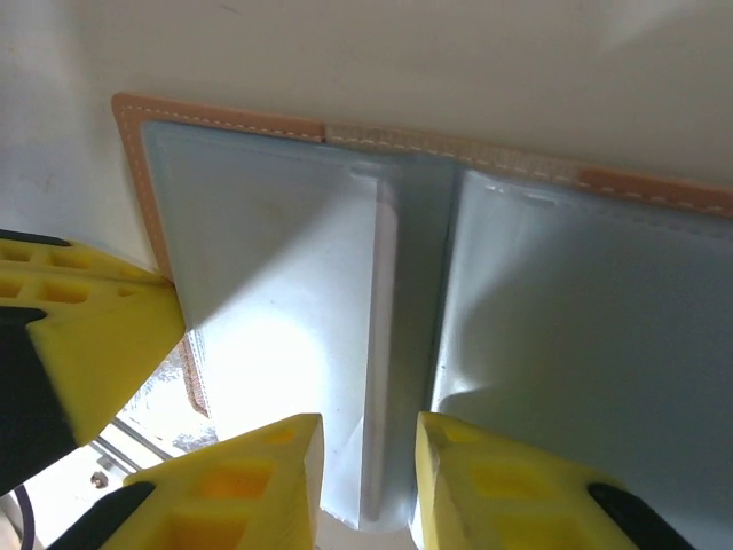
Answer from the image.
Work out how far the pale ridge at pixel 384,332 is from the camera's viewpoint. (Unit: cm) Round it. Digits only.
9
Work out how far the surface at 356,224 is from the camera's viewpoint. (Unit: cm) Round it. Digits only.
8
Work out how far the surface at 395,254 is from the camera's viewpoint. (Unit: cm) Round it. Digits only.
8
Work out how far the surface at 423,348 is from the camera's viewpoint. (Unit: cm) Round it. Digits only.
9
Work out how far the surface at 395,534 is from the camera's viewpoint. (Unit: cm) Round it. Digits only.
13
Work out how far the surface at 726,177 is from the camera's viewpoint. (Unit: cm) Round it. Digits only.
6
